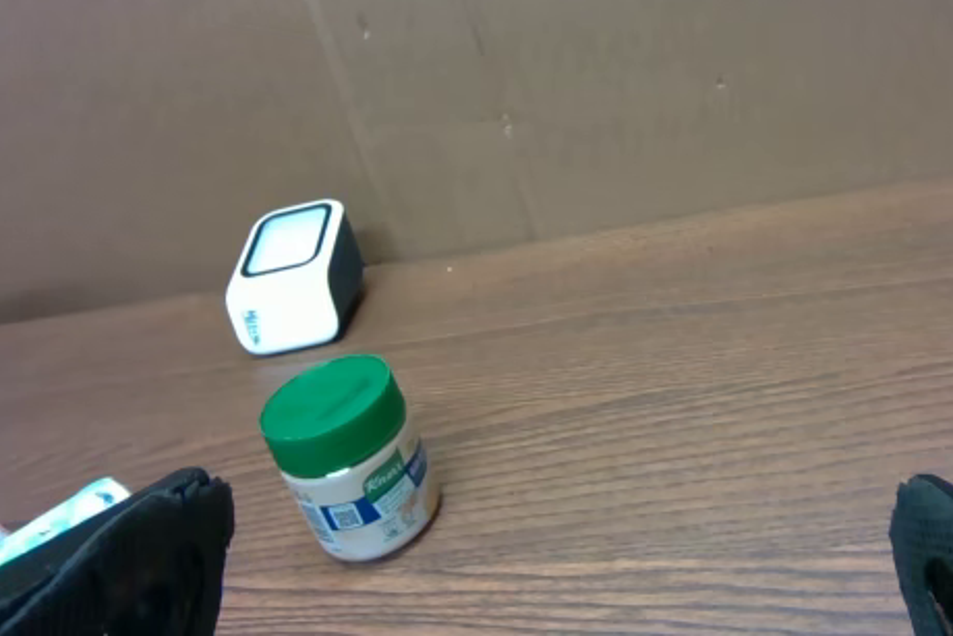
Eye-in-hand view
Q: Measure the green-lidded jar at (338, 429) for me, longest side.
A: 10.1 centimeters or so.
